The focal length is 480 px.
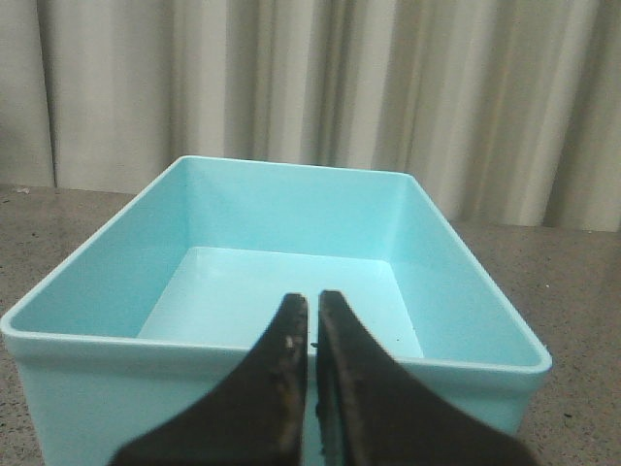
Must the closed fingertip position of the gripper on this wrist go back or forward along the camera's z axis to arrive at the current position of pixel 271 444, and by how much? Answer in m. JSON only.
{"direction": "back", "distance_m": 0.063}

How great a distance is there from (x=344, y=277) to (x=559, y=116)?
0.40 metres

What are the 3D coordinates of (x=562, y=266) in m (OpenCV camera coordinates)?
(0.305, 0.064, 0.586)

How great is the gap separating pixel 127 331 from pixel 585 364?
363 millimetres

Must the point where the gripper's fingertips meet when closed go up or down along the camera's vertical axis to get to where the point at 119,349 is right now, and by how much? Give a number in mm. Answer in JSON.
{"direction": "down", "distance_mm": 25}

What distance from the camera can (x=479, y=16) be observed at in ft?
2.01

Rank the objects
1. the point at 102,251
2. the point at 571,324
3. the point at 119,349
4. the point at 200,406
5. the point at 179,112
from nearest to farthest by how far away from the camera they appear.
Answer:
the point at 200,406, the point at 119,349, the point at 102,251, the point at 571,324, the point at 179,112

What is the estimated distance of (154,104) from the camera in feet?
2.12

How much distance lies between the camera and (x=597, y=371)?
15.28 inches

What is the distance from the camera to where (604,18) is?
0.63m

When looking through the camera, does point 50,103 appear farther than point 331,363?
Yes

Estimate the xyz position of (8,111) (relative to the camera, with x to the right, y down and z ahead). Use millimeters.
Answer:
(-401, -136, 640)

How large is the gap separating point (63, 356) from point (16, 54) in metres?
0.56

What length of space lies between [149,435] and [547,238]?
0.71 metres

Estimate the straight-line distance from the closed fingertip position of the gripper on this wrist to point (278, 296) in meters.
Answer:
0.33

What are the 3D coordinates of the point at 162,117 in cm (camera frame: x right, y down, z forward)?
(-20.4, -13.1, 65.8)

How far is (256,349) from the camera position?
3.28 inches

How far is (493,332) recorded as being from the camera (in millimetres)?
264

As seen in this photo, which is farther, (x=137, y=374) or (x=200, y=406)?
(x=137, y=374)

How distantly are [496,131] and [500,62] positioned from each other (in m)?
0.09

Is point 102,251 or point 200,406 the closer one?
point 200,406

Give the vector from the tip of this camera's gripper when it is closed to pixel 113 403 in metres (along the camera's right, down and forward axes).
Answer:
(-0.088, 0.052, 0.100)

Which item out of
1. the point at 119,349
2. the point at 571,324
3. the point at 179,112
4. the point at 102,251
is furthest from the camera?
the point at 179,112

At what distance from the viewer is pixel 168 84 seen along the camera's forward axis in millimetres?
653

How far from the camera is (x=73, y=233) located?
54.3 cm

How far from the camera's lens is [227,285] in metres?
0.45

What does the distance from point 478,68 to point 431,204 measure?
1.022 ft
